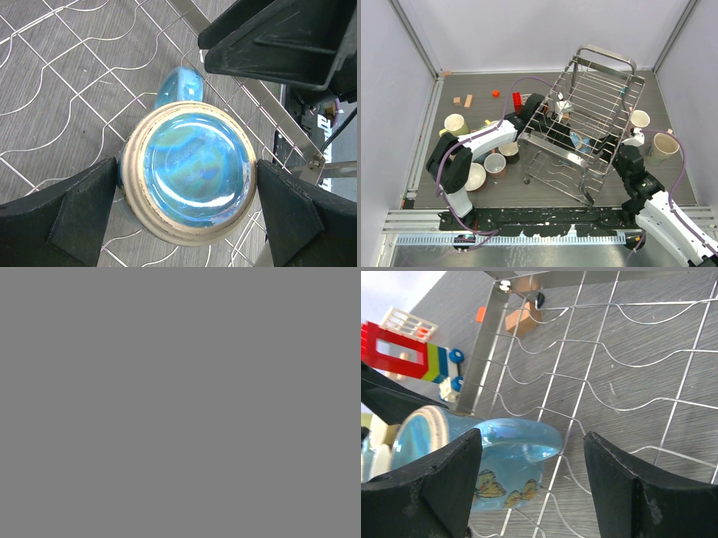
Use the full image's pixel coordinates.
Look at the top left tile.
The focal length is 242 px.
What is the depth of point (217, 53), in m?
0.153
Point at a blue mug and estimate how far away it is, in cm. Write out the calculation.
Pixel: (196, 178)
Edge pixels: (151, 233), (226, 114)
Span in the image = sqrt((226 - 151)^2 + (233 - 114)^2) = 141 px
True span ≈ 7.9 cm
Distance = focal length * true span / span in the image = 242 * 7.9 / 141 = 13.6 cm
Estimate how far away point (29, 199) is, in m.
0.085
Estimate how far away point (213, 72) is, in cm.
16.2
